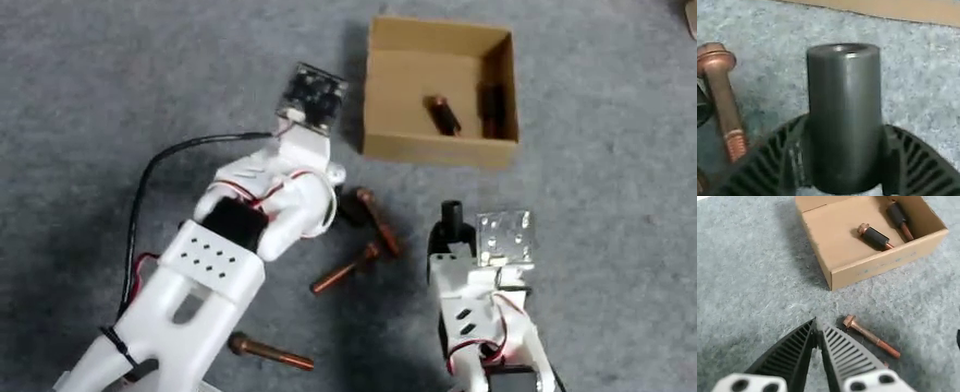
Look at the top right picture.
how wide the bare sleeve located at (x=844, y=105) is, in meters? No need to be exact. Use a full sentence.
From the image, the width of the bare sleeve located at (x=844, y=105) is estimated at 0.02 m.

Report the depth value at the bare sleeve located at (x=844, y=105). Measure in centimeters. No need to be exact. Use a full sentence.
The distance between the lens and the bare sleeve located at (x=844, y=105) is 11 cm.

